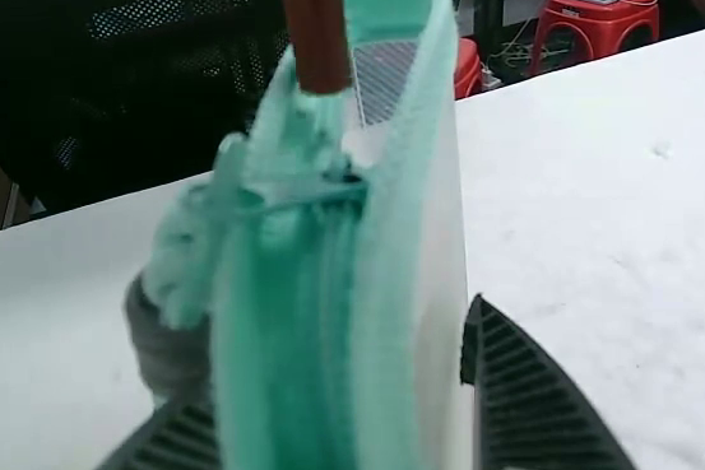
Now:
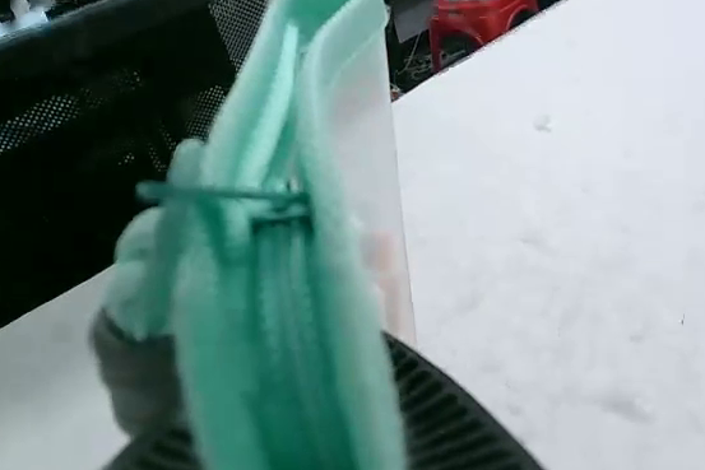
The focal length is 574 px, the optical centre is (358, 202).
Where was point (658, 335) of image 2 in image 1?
out of view
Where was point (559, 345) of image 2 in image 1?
[635, 380]
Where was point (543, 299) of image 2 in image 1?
[627, 329]
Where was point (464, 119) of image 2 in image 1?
[575, 123]
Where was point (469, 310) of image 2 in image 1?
[545, 317]
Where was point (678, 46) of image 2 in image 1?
out of view
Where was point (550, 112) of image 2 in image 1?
[670, 139]
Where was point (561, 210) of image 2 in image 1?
[664, 243]
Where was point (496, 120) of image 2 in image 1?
[609, 132]
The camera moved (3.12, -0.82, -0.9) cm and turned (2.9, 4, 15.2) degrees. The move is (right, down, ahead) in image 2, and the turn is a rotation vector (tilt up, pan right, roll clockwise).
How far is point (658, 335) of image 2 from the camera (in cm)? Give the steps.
In image 1: out of view, so can't triangulate
Estimated depth ~ 27.3 cm
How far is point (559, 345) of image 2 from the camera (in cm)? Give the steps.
In image 1: (635, 380)
Lens distortion: small
Without the rotation = (635, 380) rotated by (-2.9, -4, -15.2) degrees = (630, 333)
Disparity in x = 630 - 559 = 71 px
Pixels from centre = 630 - 358 = 272 px
Depth = (focal length * move right - pixels from centre * move ahead) / disparity = (574 * 3.12 - 272 * (-0.9)) / 71 = (1790.88 - (-244.8)) / 71 = 2035.68 / 71 = 28.7 cm
